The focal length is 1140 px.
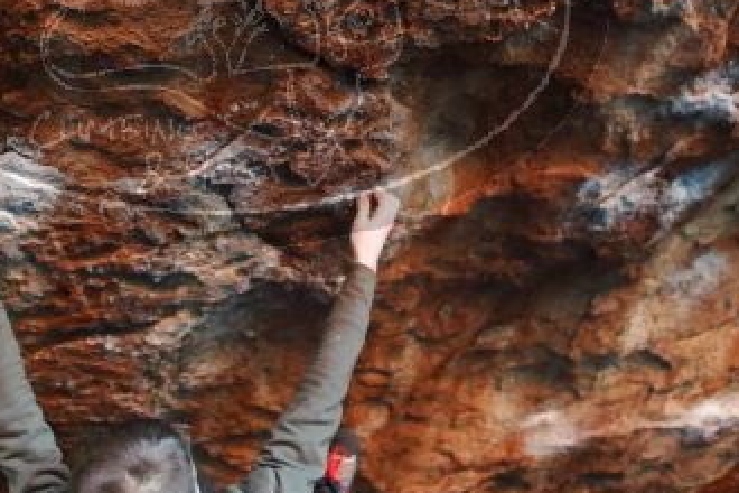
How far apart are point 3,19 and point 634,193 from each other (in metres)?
1.37

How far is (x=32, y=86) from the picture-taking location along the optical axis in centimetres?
197

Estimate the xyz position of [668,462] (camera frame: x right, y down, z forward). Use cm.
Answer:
(82, 60, 334)

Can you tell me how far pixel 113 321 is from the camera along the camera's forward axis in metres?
2.38

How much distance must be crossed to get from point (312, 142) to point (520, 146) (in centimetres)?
46

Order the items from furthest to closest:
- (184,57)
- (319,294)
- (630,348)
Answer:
(630,348) → (319,294) → (184,57)

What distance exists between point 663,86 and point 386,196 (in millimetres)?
573

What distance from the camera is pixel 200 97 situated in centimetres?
209

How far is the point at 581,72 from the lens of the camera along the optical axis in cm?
225

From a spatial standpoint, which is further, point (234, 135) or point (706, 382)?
point (706, 382)

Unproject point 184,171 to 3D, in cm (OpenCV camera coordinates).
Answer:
(-36, -14, 217)

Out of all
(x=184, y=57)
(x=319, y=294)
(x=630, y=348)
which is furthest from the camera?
(x=630, y=348)

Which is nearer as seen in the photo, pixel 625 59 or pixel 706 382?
pixel 625 59

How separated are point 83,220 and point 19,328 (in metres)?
0.31

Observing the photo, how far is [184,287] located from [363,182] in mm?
432

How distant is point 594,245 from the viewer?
260 centimetres

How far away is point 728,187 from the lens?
2.68 m

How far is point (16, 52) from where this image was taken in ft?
6.28

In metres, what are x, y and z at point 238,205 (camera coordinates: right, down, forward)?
(-0.26, -0.08, 2.25)

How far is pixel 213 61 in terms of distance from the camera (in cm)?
205

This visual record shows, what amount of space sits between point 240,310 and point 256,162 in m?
0.42

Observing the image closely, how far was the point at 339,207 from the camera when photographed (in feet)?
7.60

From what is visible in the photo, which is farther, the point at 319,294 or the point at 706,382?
the point at 706,382
